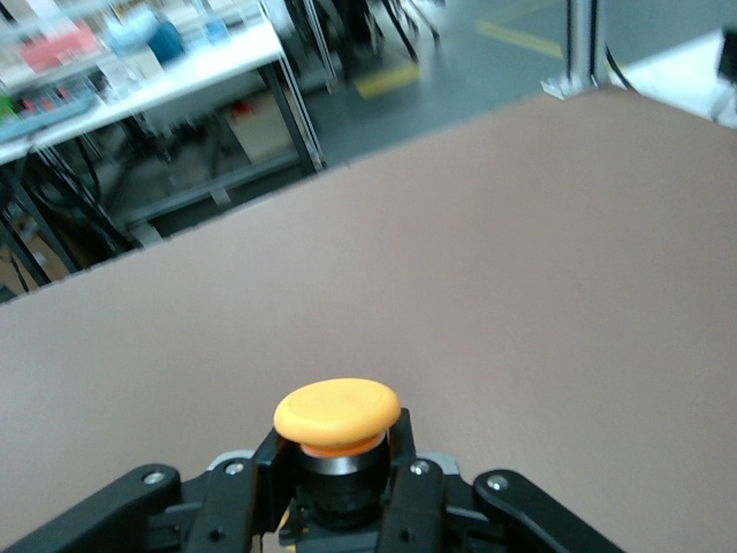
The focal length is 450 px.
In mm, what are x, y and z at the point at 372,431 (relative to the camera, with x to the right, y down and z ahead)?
(0, 41, 121)

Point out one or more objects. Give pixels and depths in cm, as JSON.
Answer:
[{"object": "button", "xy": [337, 433], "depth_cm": 11.7}]

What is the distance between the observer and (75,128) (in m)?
1.402

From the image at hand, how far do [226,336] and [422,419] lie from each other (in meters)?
0.209

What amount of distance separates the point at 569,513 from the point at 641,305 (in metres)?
0.266

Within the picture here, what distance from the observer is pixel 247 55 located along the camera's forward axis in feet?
4.953

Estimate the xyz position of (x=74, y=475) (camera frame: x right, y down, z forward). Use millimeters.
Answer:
(-233, 152, 346)

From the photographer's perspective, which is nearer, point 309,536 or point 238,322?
point 309,536

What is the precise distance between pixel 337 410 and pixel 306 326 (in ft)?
0.901

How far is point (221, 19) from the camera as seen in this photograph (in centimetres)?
189.9

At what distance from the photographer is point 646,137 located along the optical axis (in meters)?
0.462

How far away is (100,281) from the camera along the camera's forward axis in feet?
1.818

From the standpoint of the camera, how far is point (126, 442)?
1.167 ft

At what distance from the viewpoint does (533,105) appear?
1.874 feet

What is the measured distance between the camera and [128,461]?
1.120 ft

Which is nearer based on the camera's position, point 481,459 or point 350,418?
point 350,418

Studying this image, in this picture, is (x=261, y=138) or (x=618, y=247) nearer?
(x=618, y=247)

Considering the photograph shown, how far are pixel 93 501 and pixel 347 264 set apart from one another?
0.351m
